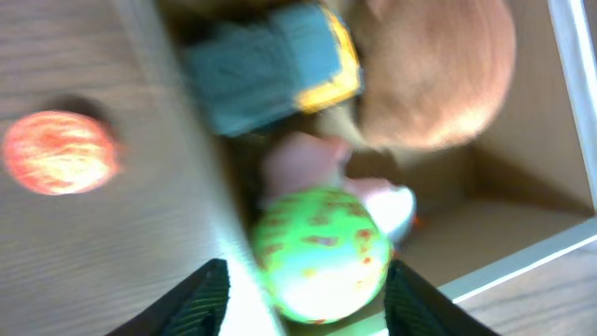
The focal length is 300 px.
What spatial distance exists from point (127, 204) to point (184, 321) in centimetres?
18.3

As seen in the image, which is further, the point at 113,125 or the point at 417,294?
the point at 113,125

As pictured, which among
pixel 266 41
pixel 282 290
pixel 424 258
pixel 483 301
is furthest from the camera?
pixel 483 301

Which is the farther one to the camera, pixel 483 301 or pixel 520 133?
pixel 483 301

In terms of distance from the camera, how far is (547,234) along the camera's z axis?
155mm

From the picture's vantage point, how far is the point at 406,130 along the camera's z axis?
0.577 feet

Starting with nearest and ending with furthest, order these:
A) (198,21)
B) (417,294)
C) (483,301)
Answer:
(417,294)
(198,21)
(483,301)

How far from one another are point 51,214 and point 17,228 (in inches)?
0.95

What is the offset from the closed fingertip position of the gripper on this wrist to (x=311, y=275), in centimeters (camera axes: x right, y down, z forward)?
(0.5, 1.2, 3.4)

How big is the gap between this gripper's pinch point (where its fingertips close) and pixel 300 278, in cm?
3.6

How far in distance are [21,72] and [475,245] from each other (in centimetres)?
30.6

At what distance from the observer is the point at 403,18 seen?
0.155 meters

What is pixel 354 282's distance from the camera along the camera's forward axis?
13.3cm

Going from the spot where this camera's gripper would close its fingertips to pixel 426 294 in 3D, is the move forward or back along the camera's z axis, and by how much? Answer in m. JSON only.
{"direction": "back", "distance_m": 0.026}

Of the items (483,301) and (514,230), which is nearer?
(514,230)

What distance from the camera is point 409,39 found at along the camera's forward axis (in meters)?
0.155

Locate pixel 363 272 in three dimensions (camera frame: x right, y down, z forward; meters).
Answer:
(0.028, 0.046, 0.134)

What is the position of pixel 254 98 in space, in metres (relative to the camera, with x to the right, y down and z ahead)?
(-0.024, -0.036, 0.157)

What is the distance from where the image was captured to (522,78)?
17.0 centimetres

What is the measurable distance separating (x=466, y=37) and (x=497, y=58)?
0.021 meters

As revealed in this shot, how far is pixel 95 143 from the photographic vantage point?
18.9 cm

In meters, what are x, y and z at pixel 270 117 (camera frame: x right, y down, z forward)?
(-0.016, -0.027, 0.162)

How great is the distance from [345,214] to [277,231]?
32 mm

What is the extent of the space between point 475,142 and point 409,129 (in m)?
0.093

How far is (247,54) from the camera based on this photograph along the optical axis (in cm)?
15.2

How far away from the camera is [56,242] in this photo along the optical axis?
214 millimetres

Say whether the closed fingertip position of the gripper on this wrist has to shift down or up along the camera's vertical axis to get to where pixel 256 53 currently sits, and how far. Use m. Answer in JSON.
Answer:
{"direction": "up", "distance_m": 0.092}
